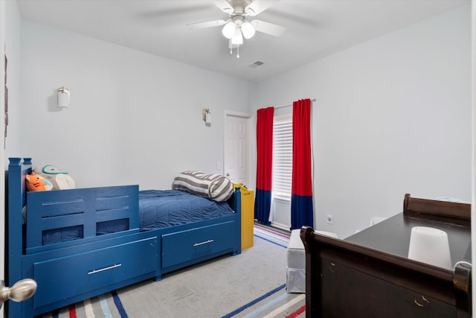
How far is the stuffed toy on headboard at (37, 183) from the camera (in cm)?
177.1
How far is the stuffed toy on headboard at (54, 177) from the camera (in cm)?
213.1
